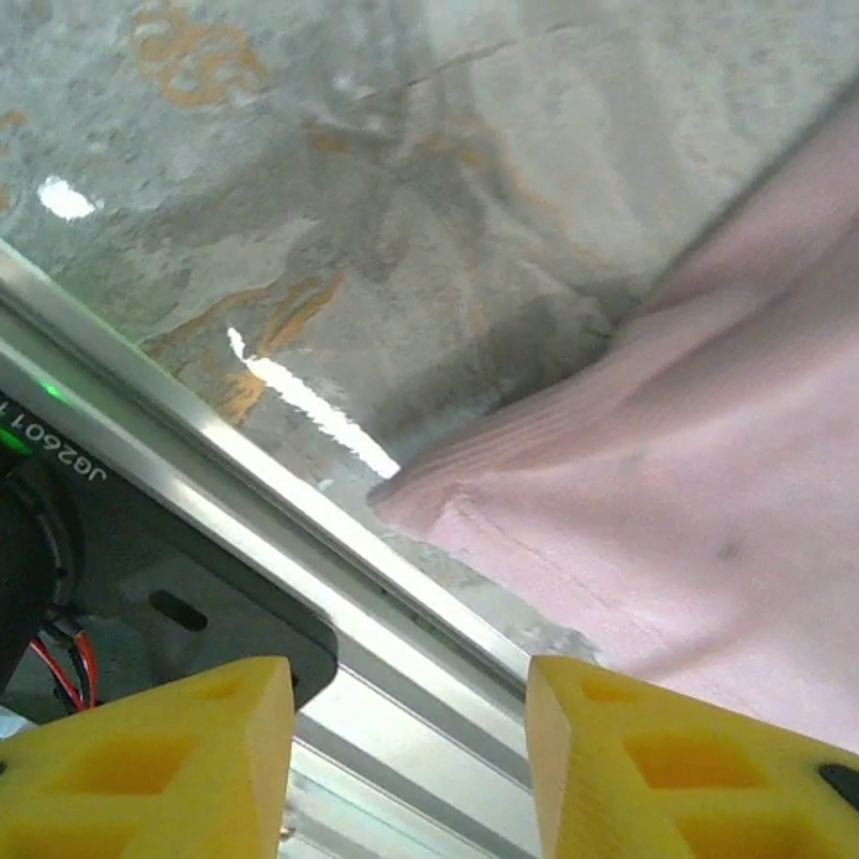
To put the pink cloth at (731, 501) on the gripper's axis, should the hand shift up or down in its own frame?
Down.
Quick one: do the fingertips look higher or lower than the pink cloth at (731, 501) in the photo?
Lower.
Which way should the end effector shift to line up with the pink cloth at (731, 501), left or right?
Right.
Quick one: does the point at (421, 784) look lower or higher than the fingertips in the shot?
Lower.
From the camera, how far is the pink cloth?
0.179 m.
